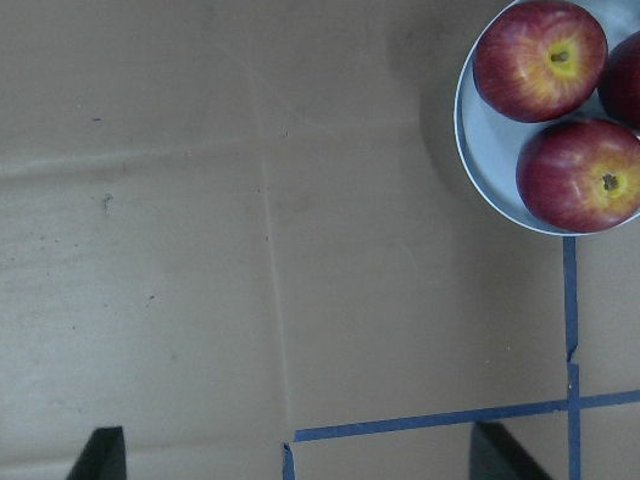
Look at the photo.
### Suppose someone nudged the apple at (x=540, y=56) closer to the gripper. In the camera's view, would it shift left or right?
Left

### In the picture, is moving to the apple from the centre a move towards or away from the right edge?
Towards

